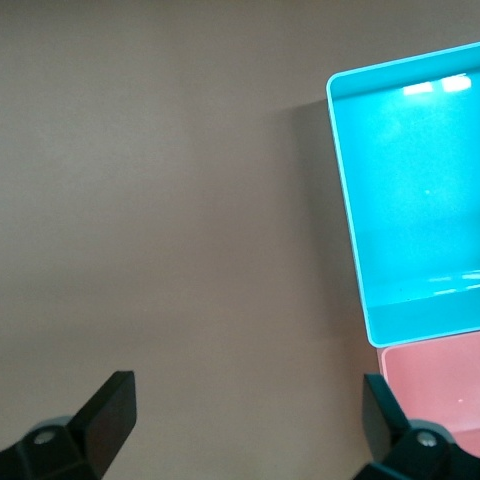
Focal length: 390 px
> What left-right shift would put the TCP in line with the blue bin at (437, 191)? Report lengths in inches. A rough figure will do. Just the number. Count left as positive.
-9
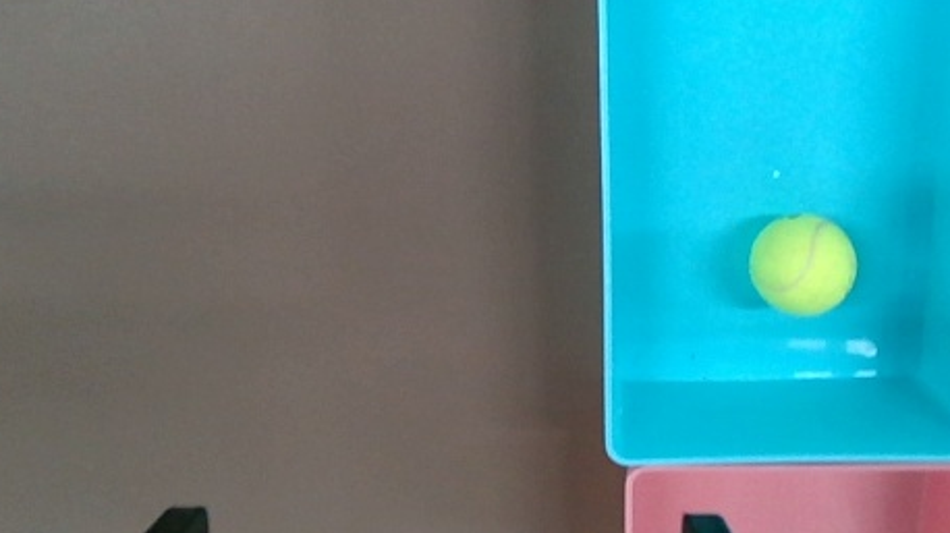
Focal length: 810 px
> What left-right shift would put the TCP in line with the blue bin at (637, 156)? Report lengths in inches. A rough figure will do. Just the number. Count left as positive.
-4
